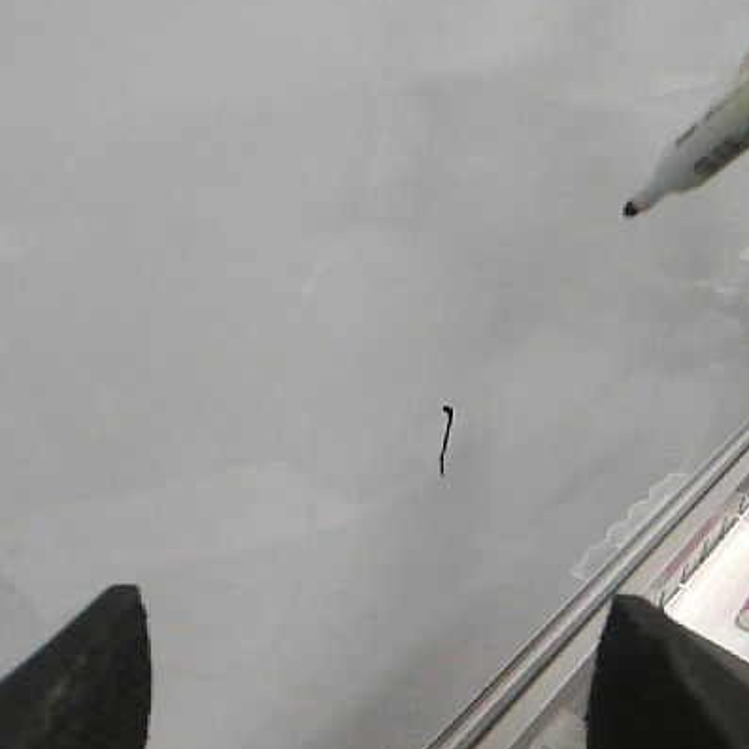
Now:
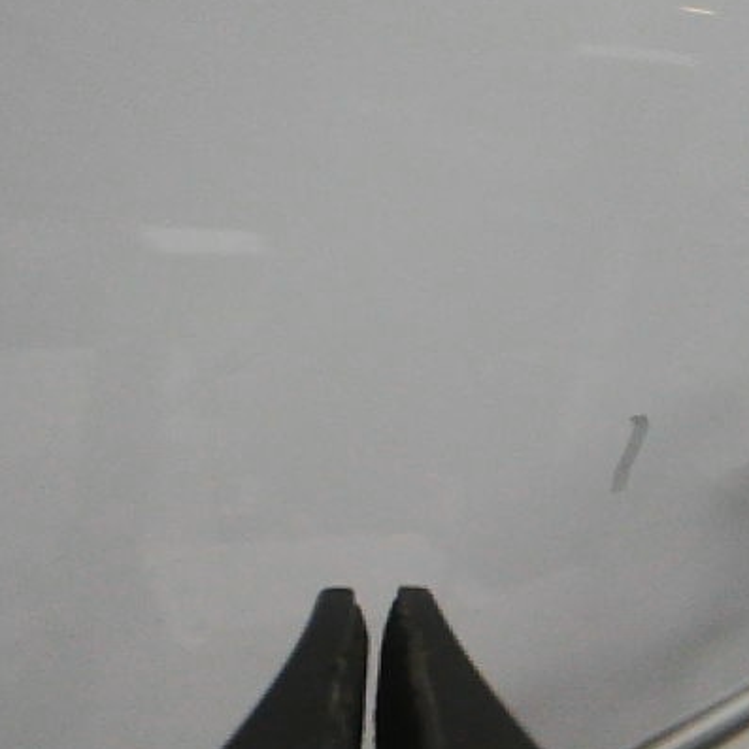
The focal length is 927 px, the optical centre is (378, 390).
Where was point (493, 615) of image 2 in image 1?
[357, 611]
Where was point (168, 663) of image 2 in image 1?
out of view
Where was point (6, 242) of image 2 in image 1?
out of view
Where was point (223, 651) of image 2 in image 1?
out of view
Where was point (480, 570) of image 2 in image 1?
[335, 581]
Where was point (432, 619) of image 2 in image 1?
on the gripper
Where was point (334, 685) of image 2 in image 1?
on the gripper
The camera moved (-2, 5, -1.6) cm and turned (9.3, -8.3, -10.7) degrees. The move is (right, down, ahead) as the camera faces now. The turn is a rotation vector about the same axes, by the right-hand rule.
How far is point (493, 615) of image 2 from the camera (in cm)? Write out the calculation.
Same point in image 1: (357, 611)
Lens distortion: small
With the camera's turn undone = (357, 611) rotated by (-9.3, 8.3, 10.7) degrees = (436, 783)
Shift in y = 783 - 615 = 168 px
Pixels from centre = 783 - 390 = 393 px
Depth = (focal length · move down - pixels from centre · move ahead) / shift = (927 · 5 - 393 · (-1.6)) / 168 = (4635 - (-628.8)) / 168 = 5263.8 / 168 = 31.3 cm
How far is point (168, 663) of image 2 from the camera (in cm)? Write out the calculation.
Same point in image 1: out of view, so can't triangulate
Depth by eye ≈ 22.3 cm
